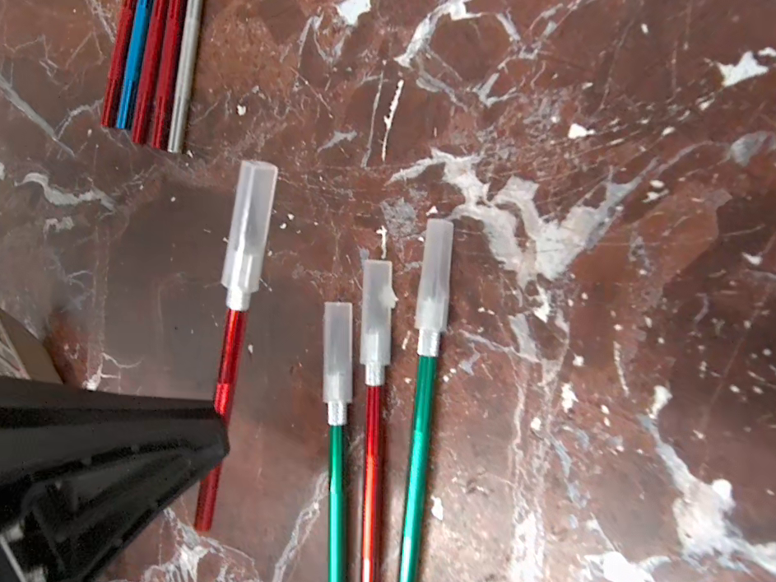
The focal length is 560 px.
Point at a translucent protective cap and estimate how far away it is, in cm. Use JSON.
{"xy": [256, 178], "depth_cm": 18.0}
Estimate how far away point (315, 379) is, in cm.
25.4
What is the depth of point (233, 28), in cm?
29.2
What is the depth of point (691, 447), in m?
0.17
